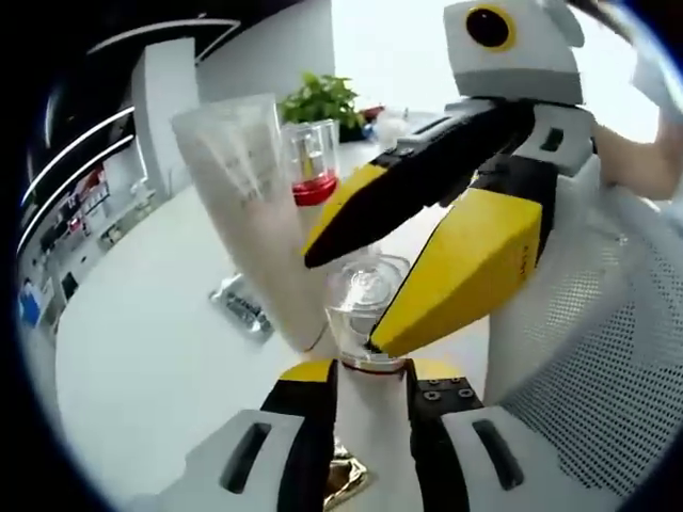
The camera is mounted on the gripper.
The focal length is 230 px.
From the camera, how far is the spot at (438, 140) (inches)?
Around 3.2 inches.
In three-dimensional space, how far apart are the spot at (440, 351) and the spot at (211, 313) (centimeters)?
Around 24.7 centimeters.
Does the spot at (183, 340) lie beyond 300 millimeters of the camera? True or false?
False.
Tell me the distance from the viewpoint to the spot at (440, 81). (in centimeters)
Around 144.6 centimeters.
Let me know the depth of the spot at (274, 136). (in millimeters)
Around 92 millimeters.
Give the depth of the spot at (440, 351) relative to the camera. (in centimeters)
Around 17.1 centimeters.
